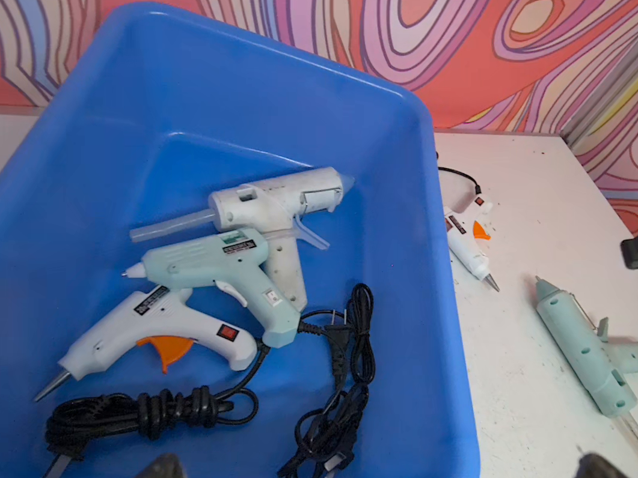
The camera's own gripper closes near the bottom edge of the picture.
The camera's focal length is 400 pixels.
| L/R of the teal glue gun at (223,259) w.r.t. gripper | left |
| the teal glue gun at (223,259) approach depth from fingertips | 24.1 cm |
| the mint glue gun at (600,361) from gripper fingertips | 44.3 cm |
| the handle at (284,263) forward distance from tips along the gripper's axis | 27.9 cm |
| side offset from the gripper to the handle at (284,263) | 8.9 cm left |
